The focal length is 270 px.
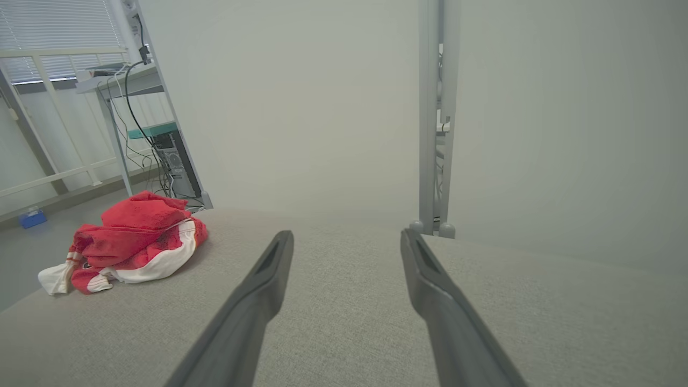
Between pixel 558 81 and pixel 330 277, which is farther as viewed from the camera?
pixel 558 81

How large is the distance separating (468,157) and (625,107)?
258 mm

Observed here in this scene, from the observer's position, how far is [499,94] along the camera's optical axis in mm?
499

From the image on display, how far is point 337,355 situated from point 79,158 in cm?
251.9

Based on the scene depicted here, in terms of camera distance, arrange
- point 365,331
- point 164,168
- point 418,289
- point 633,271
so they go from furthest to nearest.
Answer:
point 164,168 → point 633,271 → point 365,331 → point 418,289

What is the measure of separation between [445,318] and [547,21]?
584 mm

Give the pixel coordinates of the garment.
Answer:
[134, 236]

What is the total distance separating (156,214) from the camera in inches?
14.40

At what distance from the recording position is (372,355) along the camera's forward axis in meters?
0.222

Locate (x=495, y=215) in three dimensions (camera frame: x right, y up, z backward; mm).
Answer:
(342, -2, -594)

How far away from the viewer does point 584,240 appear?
52.1cm

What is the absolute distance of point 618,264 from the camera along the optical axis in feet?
1.661

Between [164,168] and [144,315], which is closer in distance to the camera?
[144,315]

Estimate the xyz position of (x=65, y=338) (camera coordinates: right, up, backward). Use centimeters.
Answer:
(-32.1, -14.4, -28.9)

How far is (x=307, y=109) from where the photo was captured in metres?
0.711

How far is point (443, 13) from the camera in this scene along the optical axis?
19.45 inches

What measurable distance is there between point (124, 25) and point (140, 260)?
1.275m

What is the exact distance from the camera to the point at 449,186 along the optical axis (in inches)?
24.51
